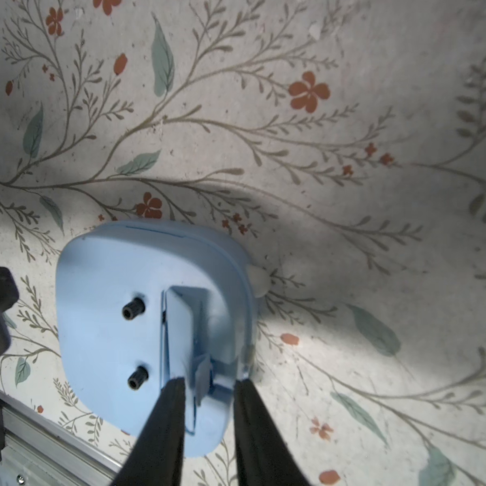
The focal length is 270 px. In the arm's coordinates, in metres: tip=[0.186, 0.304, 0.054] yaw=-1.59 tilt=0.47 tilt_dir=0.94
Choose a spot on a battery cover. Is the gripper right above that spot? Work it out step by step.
Battery cover: at (180, 332)
Spot straight below the gripper: (224, 373)
Error right in the picture ≈ -0.016 m
Error up in the picture ≈ 0.016 m
Picture right, in the arm's axes = (cos(yaw), sin(yaw)) = (cos(-1.59), sin(-1.59)) = (-0.019, -1.000)
Picture up, in the arm's axes = (-sin(yaw), cos(yaw)) = (1.000, -0.019)
Move = error right × picture right + error up × picture up = -0.016 × (-0.019, -1.000) + 0.016 × (1.000, -0.019) = (0.016, 0.016) m
New position = tip + move = (0.186, 0.304) + (0.016, 0.016) = (0.202, 0.320) m
Distance to move = √(0.016² + 0.016²) = 0.023 m
Lined up (within 0.02 m)? 0.023 ≥ 0.02, so no
